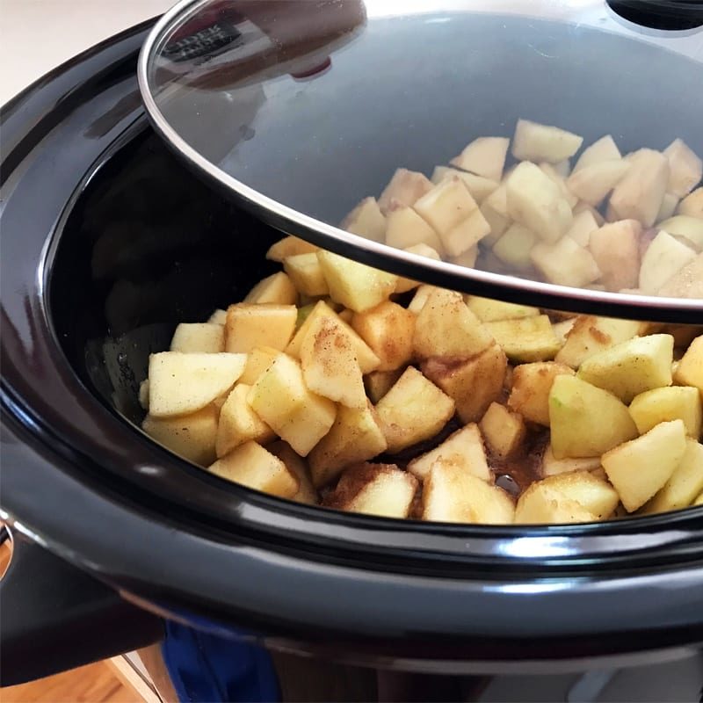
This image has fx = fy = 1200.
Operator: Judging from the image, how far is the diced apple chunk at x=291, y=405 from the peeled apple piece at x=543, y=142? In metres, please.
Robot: 0.134 metres.
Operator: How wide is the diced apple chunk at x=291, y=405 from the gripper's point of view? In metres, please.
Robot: 0.020 metres.
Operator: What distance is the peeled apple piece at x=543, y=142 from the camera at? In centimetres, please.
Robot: 44.0 centimetres.
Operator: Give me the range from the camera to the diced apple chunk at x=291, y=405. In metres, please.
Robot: 0.443 metres.
